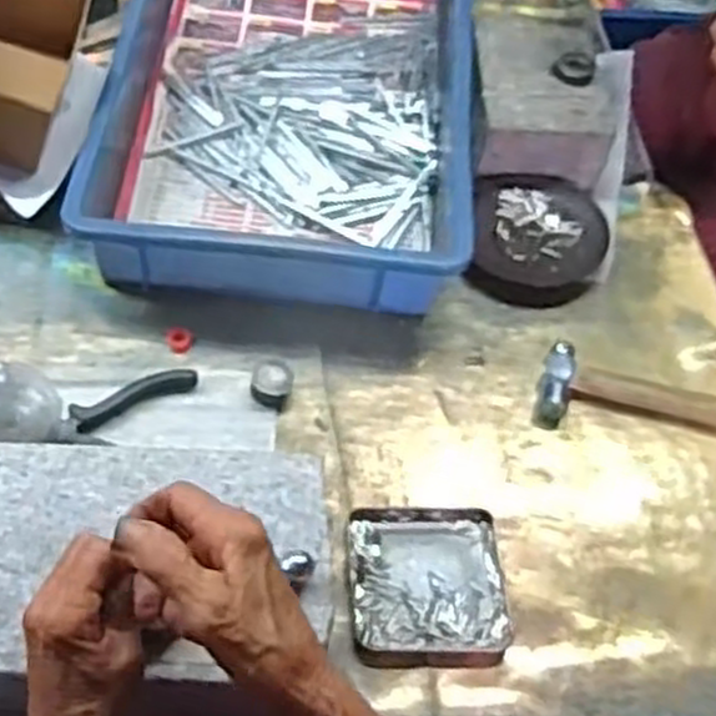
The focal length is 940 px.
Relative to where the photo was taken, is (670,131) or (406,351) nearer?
(406,351)

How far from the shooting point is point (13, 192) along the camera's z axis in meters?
0.73

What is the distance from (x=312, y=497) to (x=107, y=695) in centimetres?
17.5

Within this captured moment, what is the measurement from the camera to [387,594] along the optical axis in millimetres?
604

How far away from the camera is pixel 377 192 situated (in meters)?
0.79

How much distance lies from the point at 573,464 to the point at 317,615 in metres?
0.25

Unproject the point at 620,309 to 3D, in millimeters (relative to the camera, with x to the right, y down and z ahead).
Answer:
(198, -35, 772)

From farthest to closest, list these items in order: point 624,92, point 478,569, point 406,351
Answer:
point 624,92
point 406,351
point 478,569

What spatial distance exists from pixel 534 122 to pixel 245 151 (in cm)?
23.4

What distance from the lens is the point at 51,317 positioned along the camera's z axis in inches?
27.43

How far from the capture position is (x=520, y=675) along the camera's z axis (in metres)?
0.58

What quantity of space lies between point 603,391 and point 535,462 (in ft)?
0.26

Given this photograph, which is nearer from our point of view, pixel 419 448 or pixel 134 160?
pixel 419 448

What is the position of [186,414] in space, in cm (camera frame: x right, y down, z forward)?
(-12.3, 4.1, 66.2)

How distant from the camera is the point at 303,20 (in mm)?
935

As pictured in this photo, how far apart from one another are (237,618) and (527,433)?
1.171 ft

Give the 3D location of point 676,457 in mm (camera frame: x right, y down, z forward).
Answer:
(215, 70, 686)

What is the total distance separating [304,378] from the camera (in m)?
0.69

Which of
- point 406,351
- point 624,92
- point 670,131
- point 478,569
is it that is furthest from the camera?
point 670,131

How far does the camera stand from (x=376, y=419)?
2.227ft

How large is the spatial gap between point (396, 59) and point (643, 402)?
401 mm

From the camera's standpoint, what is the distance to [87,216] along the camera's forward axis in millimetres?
665
